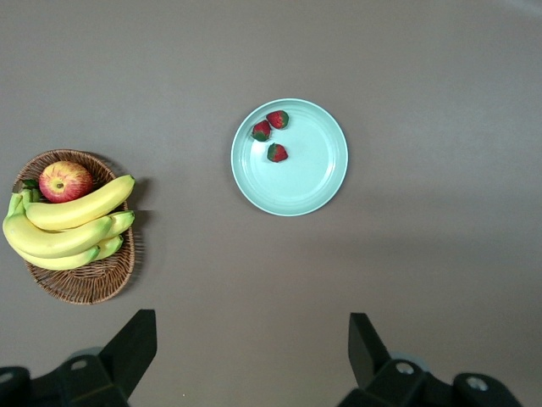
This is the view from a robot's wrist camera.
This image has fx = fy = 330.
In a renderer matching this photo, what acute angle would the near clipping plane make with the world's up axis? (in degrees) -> 82
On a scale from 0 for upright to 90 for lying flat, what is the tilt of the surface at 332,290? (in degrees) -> 90
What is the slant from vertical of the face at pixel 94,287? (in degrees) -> 55
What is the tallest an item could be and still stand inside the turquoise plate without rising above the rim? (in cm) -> 2
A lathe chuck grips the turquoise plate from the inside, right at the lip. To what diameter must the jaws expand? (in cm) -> 19
